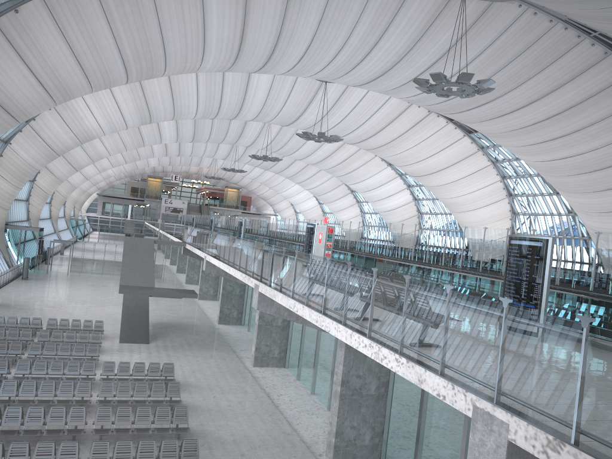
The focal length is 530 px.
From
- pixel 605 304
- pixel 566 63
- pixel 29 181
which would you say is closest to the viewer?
pixel 605 304

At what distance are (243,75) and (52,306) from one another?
22.8m

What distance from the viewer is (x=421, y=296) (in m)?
6.70

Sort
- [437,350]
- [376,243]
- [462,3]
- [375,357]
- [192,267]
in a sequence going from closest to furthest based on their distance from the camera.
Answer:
[437,350]
[375,357]
[376,243]
[462,3]
[192,267]

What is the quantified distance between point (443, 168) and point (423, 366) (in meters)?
50.0

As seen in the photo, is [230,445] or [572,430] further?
[230,445]

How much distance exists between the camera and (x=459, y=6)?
91.2 feet

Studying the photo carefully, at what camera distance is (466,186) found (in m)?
55.1

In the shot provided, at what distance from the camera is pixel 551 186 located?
48.1 meters

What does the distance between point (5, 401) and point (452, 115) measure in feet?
111

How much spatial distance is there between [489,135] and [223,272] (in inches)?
1069

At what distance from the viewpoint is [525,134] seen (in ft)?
125

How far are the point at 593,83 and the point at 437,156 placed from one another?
834 inches

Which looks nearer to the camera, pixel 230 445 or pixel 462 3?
pixel 230 445

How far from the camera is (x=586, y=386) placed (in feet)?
13.9

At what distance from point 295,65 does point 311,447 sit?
23.4 meters

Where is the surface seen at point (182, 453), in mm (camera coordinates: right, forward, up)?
(-3096, 13295, -5630)

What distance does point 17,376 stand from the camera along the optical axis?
59.9ft

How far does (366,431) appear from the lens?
15.7 meters

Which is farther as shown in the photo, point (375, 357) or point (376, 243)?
point (376, 243)

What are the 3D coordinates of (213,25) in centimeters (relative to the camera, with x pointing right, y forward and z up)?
(-472, 2707, 1039)

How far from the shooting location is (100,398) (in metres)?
18.2

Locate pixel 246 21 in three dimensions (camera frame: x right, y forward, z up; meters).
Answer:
(-3.06, 27.24, 10.70)
